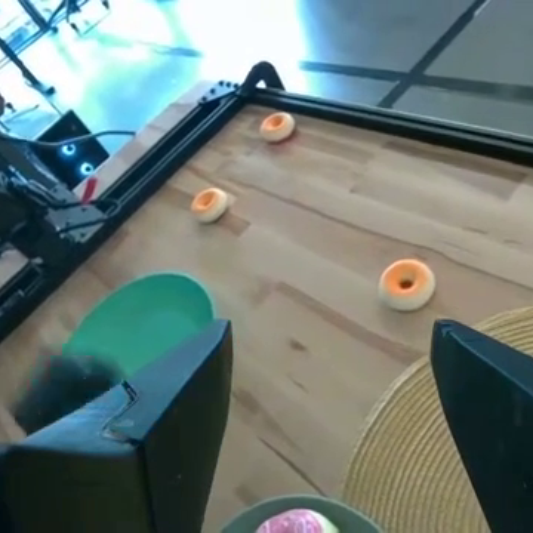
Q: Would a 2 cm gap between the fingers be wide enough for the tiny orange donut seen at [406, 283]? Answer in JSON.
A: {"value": false}
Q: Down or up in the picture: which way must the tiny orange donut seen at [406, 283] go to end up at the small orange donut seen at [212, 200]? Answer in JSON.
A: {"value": "up"}
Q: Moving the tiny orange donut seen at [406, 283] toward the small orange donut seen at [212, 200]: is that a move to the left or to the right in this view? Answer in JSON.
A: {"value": "left"}
